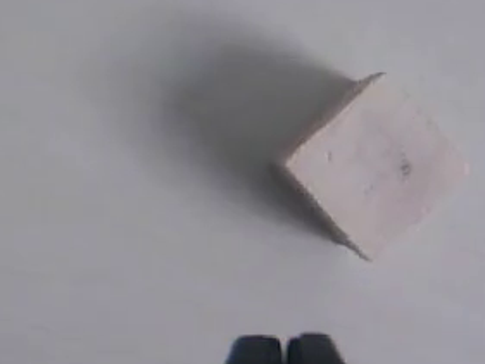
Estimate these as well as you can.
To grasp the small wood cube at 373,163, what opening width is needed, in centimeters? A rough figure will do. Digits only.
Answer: 4
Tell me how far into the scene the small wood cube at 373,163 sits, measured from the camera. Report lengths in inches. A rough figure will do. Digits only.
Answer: 10
